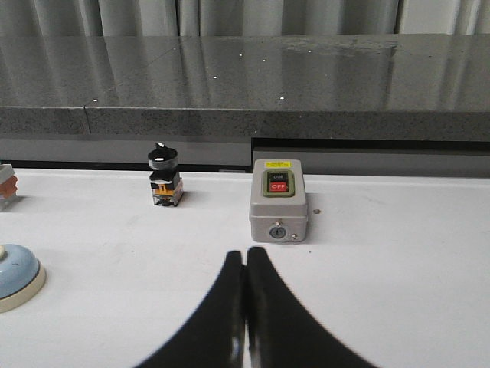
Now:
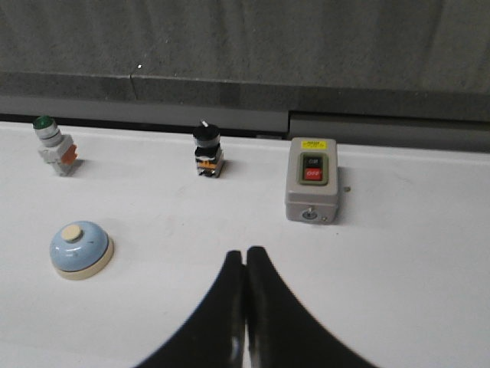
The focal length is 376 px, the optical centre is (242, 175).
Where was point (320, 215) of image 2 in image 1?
[289, 232]
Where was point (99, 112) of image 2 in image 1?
[50, 152]
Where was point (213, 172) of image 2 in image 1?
[170, 200]
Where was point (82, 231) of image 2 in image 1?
[6, 252]
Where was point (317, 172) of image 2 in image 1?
[282, 185]
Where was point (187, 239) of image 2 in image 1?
[136, 266]
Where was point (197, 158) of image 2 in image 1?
[152, 183]
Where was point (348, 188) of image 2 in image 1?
[318, 211]
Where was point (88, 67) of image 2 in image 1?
[40, 101]
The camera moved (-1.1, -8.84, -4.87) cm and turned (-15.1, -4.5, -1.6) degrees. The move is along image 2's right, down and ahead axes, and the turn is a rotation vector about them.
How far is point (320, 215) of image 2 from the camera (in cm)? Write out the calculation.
In image 1: (289, 232)
Lens distortion: small
Without the rotation = (289, 232) rotated by (15.1, 4.5, 1.6) degrees = (319, 134)
Shift in y = 134 - 215 = -81 px
Pixels from centre = 134 - 175 = -41 px
Depth = (focal length · move down - pixels from centre · move ahead) / shift = (376 · (-8.84) - (-41) · (-4.87)) / (-81) = (-3323.84 - 199.67) / (-81) = -3523.51 / (-81) = 43.5 cm
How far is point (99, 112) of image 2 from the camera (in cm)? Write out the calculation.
In image 1: (50, 152)
Lens distortion: small
Without the rotation = (50, 152) rotated by (15.1, 4.5, 1.6) degrees = (79, 46)
Shift in y = 46 - 112 = -66 px
Pixels from centre = 46 - 175 = -129 px
Depth = (focal length · move down - pixels from centre · move ahead) / shift = (376 · (-8.84) - (-129) · (-4.87)) / (-66) = (-3323.84 - 628.23) / (-66) = -3952.07 / (-66) = 59.9 cm
